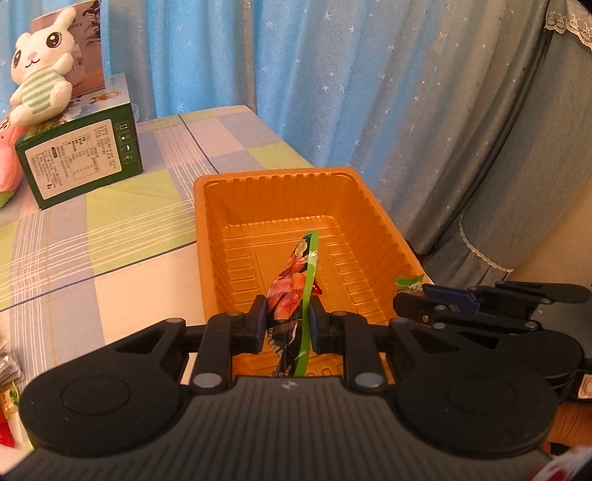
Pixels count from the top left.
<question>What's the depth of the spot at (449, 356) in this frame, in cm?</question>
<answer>I'd estimate 6.3 cm.</answer>
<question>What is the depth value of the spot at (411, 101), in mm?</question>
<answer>801 mm.</answer>
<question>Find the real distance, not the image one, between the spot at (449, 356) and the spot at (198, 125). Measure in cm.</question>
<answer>Roughly 59.9 cm.</answer>
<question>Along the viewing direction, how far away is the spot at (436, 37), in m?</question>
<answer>The camera is 0.618 m from the spot at (436, 37).</answer>
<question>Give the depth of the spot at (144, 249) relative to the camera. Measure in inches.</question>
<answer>Roughly 12.3 in from the viewpoint.</answer>
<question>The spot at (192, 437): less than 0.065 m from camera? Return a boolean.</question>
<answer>true</answer>
